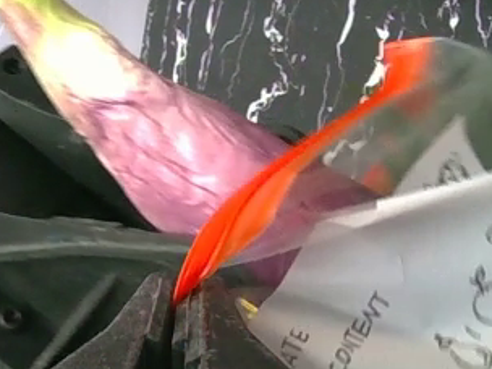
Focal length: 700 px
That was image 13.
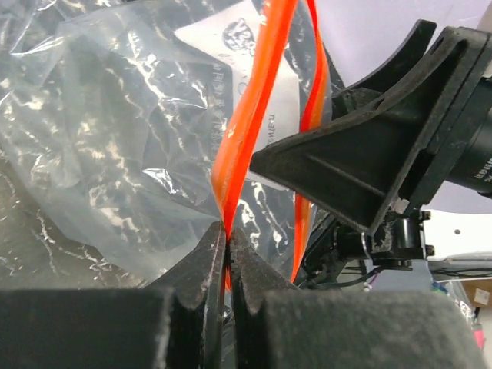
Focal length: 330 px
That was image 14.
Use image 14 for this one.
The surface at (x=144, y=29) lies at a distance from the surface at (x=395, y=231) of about 0.420m.
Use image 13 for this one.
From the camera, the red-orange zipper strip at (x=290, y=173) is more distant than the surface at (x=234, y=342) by 0.056m.
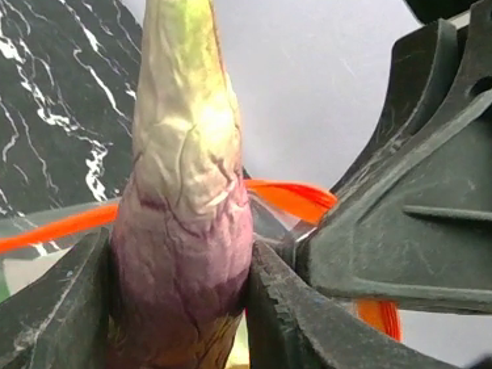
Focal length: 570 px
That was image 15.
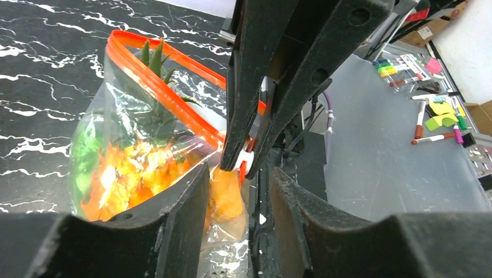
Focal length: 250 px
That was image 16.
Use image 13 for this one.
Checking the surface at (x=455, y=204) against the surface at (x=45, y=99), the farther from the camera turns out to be the surface at (x=45, y=99).
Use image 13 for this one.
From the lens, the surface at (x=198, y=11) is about 0.665m away.
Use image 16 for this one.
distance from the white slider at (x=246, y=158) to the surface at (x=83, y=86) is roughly 0.371m
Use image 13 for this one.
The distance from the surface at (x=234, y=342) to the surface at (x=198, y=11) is 0.596m.
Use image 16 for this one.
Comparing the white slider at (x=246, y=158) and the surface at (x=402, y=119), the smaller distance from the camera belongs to the white slider at (x=246, y=158).
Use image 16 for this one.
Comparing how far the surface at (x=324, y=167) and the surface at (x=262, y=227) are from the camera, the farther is the surface at (x=324, y=167).
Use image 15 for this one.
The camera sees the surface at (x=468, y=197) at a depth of 0.166m.
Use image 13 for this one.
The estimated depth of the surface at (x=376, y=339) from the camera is 0.154m.
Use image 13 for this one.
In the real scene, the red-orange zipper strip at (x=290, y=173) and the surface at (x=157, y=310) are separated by 0.050m, point to point.
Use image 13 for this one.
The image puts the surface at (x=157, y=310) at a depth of 0.122m.
